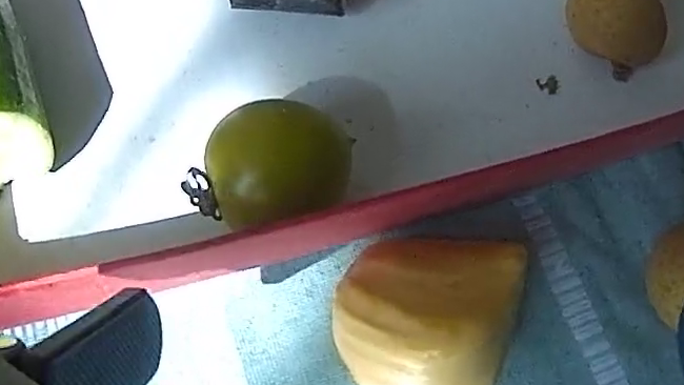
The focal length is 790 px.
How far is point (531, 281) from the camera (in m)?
0.203
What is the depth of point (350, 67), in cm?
22.9
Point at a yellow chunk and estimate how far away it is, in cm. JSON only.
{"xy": [425, 312], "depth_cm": 16.9}
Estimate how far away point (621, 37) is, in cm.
22.3
